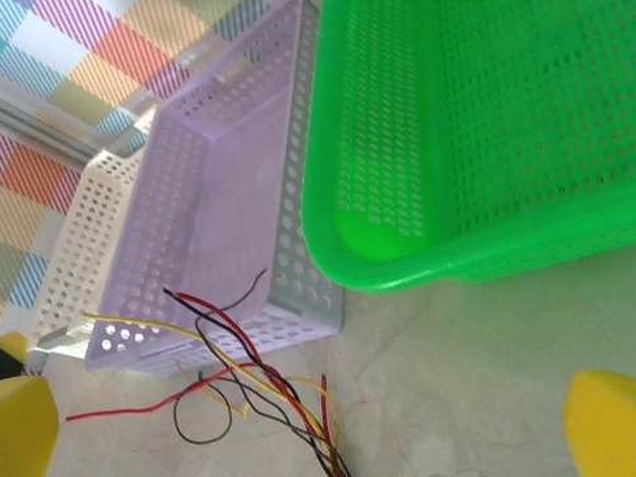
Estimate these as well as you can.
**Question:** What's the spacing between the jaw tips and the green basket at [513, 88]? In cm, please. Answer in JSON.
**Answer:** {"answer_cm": 31.4}

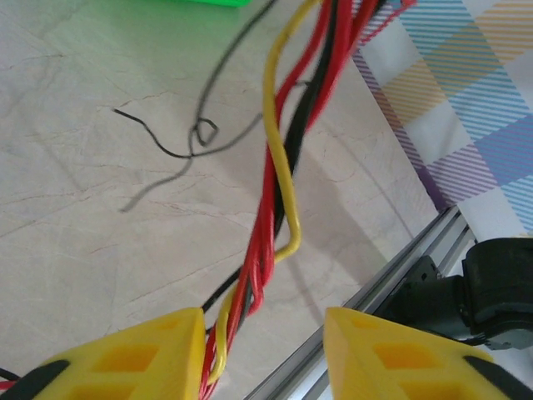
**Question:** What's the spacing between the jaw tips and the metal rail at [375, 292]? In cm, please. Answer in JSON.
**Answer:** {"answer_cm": 29.6}

